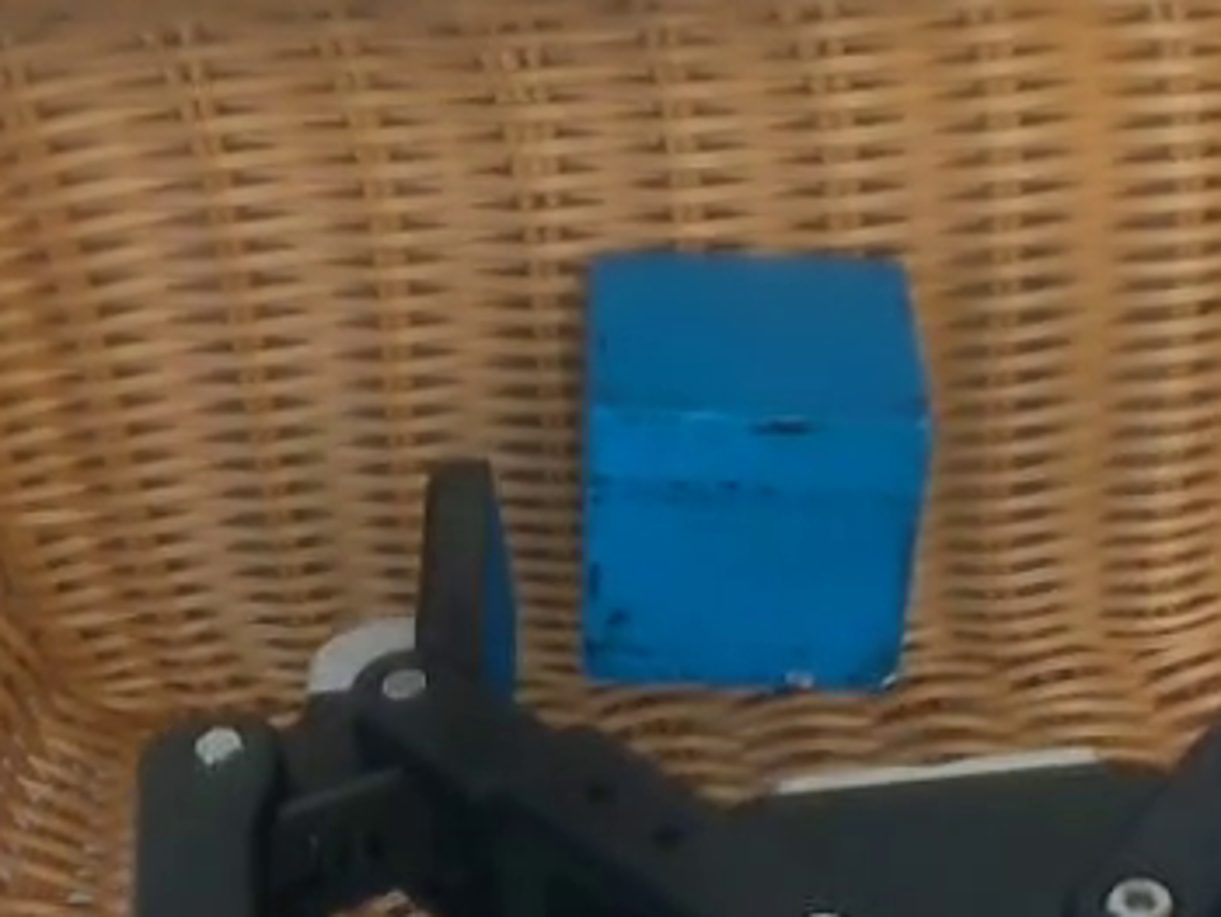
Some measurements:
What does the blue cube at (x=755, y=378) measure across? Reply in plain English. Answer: The blue cube at (x=755, y=378) measures 5.0 cm across.
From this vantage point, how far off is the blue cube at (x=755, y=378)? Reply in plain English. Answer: The blue cube at (x=755, y=378) appears at a camera distance of 31.6 cm.
